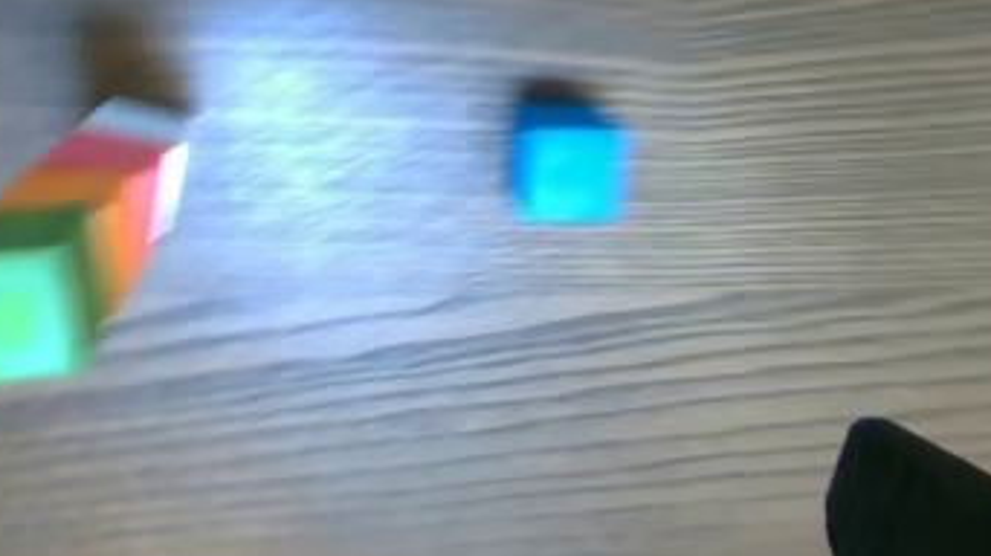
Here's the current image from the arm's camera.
Query: Is the gripper's aim off the blue cube near [569, 140] by no more than 20 millimeters? Return a boolean.
Result: false
Query: distance left right from fingers to the green cube near [10, 276]?
Result: left by 66 millimeters
Query: how far in front of the tool tip is the blue cube near [569, 140], along the approach
Result: 149 millimeters
Query: find the forward offset of the green cube near [10, 276] from the fingertips along the tool axis
Result: 66 millimeters
